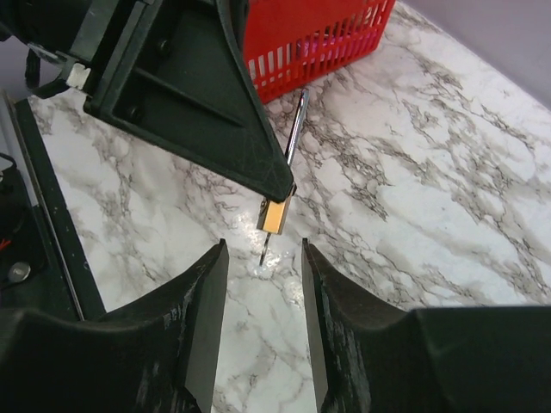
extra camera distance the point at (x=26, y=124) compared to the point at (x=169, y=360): 52.0 centimetres
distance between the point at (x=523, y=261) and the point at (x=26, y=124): 80.1 centimetres
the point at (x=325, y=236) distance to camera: 45.7 centimetres
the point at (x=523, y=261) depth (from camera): 42.3 centimetres
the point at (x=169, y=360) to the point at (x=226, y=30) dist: 12.7 centimetres
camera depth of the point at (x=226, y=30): 14.0 centimetres
